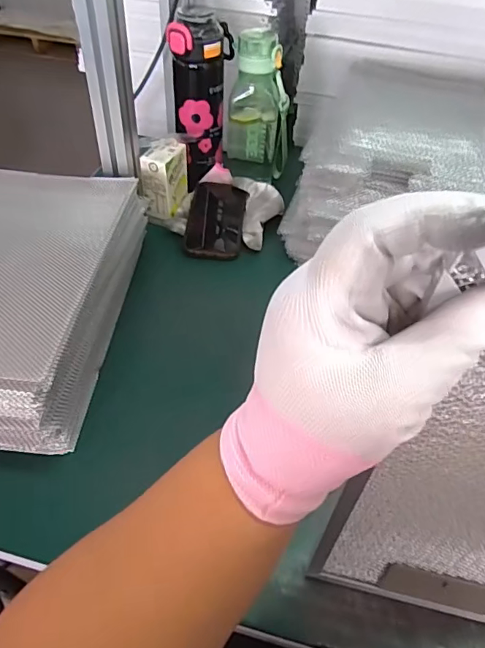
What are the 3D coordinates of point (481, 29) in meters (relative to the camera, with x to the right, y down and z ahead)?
(0.370, -0.455, 0.750)

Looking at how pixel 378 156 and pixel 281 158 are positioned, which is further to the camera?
pixel 281 158

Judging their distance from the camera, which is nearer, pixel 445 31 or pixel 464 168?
pixel 464 168

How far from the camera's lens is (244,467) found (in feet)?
0.673

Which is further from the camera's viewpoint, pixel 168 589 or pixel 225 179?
pixel 225 179

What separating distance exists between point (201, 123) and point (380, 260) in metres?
0.636

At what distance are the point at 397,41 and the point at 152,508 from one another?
2.731 ft

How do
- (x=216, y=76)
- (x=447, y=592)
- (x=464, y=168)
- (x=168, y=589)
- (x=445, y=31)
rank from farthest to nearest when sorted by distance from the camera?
(x=445, y=31)
(x=216, y=76)
(x=464, y=168)
(x=447, y=592)
(x=168, y=589)

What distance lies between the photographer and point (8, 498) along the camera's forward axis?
0.513 m

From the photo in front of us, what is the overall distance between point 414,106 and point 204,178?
12.90 inches

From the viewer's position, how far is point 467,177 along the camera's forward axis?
556mm

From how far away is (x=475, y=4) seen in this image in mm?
739

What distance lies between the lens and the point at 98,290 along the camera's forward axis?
53.4 centimetres

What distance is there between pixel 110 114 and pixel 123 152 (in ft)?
0.171

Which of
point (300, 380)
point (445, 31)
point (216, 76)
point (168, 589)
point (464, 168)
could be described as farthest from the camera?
point (445, 31)

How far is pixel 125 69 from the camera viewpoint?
0.586 meters

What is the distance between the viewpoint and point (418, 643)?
385 millimetres

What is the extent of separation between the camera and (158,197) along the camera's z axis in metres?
0.709

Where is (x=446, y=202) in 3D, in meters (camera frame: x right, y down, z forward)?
(0.064, -0.038, 0.152)

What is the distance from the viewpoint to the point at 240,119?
74.7cm

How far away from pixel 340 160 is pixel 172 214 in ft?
0.879

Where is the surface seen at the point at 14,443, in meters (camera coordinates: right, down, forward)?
(-0.211, 0.111, 0.451)

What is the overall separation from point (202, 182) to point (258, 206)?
4.63 inches
